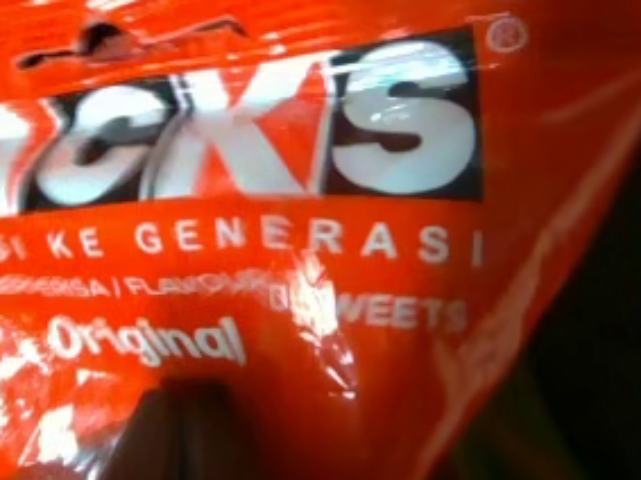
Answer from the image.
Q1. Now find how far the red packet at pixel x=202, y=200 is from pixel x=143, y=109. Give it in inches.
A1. 0.5 in

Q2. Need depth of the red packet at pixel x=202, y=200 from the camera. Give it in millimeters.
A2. 81 mm

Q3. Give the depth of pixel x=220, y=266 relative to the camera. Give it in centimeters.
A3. 8.3 cm

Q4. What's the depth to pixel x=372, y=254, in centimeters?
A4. 8.0 cm

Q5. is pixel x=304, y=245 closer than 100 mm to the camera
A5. yes

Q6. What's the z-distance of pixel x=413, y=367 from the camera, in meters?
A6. 0.082 m

